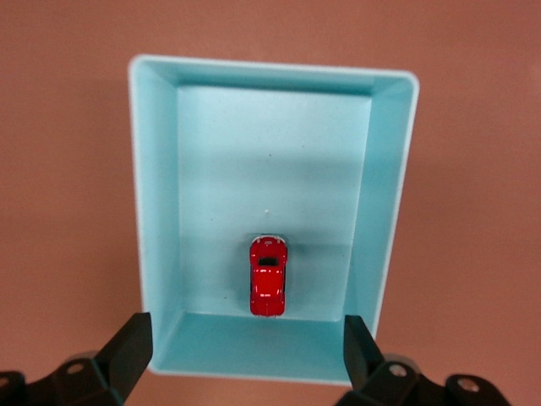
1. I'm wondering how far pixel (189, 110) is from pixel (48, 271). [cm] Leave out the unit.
29.3
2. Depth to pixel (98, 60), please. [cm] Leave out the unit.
36.4
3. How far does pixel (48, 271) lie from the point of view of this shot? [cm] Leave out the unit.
43.6
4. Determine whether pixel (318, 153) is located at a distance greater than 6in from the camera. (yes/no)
Yes
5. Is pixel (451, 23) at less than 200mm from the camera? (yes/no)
No
